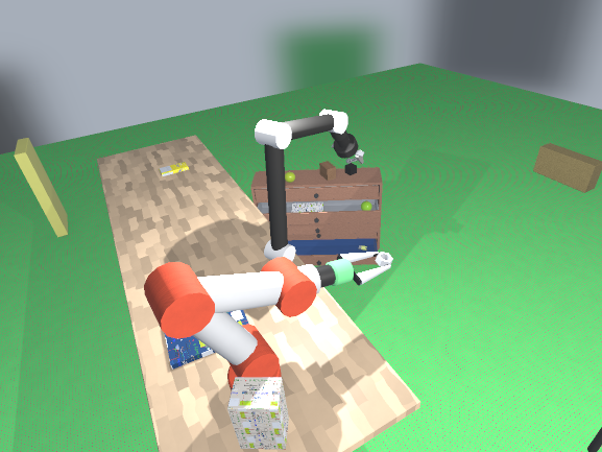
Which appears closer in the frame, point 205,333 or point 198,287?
point 198,287

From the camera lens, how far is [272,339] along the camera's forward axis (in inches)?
41.64

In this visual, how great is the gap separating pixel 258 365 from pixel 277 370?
94mm

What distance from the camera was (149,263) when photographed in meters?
1.368

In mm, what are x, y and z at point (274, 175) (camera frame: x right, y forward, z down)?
(-69, 1036, -133)

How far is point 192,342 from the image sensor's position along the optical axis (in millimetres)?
1052

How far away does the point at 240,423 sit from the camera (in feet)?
2.535

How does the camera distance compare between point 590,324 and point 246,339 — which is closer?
point 246,339

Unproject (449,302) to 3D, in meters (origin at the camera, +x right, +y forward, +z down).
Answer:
(0.796, 2.073, 0.410)

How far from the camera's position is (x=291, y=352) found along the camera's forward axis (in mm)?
1020

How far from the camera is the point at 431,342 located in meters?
1.874

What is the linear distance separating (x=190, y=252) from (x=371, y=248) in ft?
4.443

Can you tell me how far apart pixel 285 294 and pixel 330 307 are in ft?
1.099

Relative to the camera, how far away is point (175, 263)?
2.436ft

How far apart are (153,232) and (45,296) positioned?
133.0 cm

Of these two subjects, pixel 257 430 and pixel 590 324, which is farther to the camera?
pixel 590 324

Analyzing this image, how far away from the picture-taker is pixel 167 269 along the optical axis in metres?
0.722

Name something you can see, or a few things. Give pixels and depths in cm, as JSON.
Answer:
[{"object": "box", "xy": [259, 412], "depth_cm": 74.6}]
